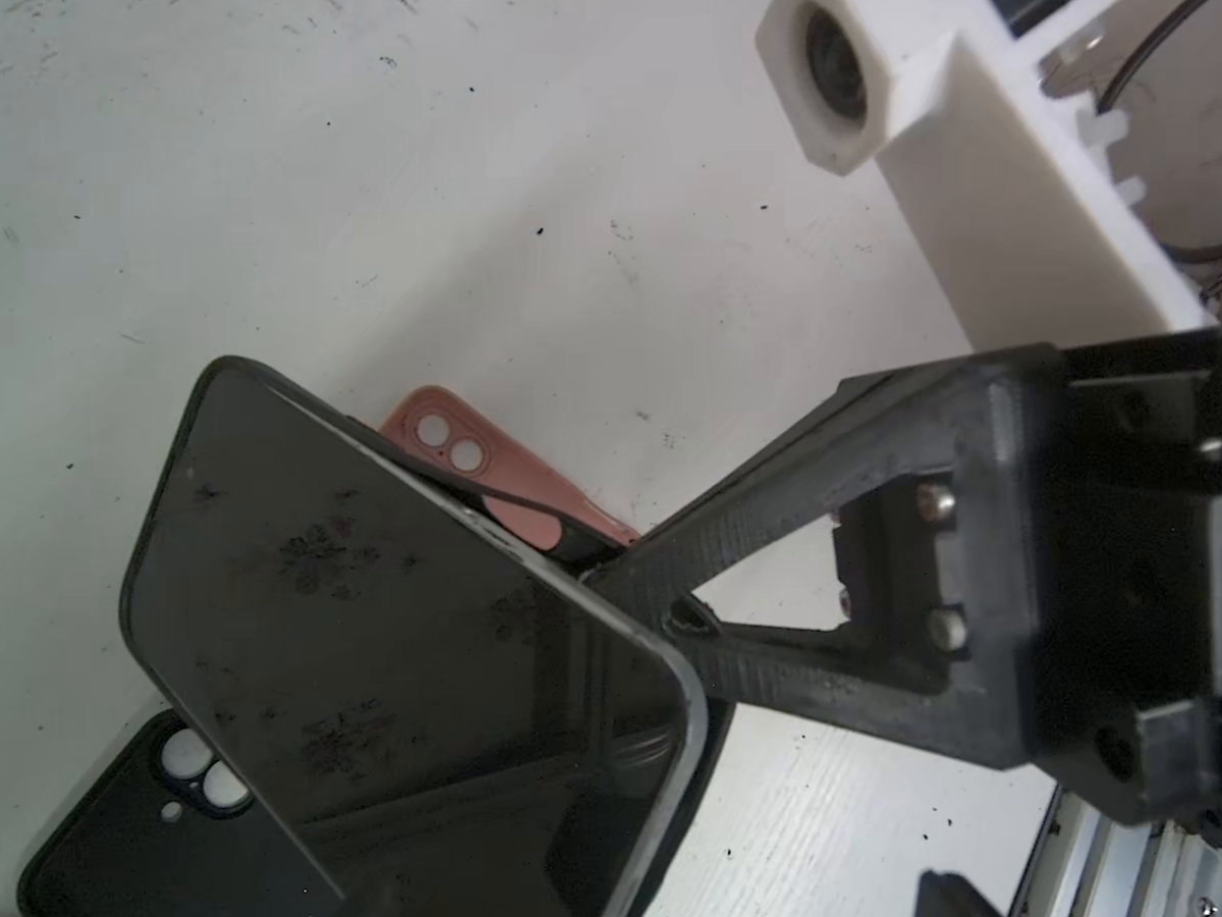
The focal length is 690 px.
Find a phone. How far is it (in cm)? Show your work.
Position in the image: (398, 686)
Edge pixels: (289, 834), (506, 532)
Apparent size = √((506 - 289)² + (834 - 532)²) = 372 px
Actual size ≈ 6.7 cm
Distance = focal length · actual size / apparent size = 690 · 6.7 / 372 = 12.4 cm
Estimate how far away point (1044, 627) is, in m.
0.12
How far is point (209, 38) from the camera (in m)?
0.34
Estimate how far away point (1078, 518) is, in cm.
11.4
